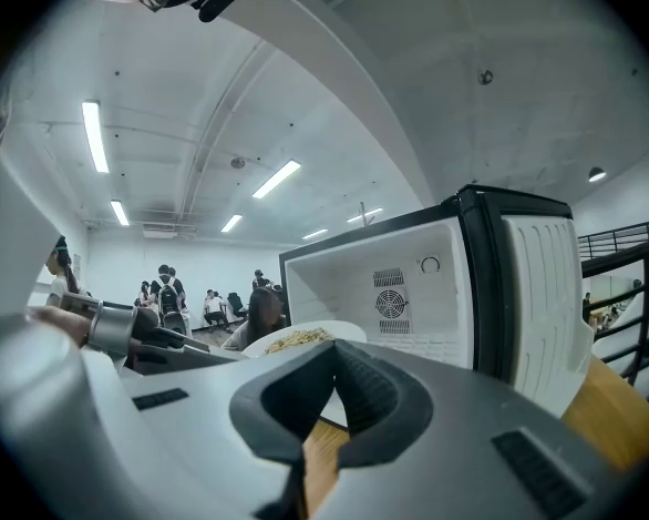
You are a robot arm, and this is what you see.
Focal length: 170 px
| distance camera to pixel column 217, row 254 (metres) | 4.61 |
| pixel column 229, row 118 camera depth (metres) | 1.66 |
| distance camera to pixel column 208, row 263 (metres) | 4.40 |
| pixel column 434, row 156-pixel column 208, row 199 closer to camera | pixel column 434, row 156 |
| distance from camera to pixel column 375, row 159 (metres) | 3.23 |
| Distance (pixel column 434, row 156, pixel column 217, row 254) (metres) | 6.10 |
| pixel column 474, row 180 range from camera (metres) | 3.12 |
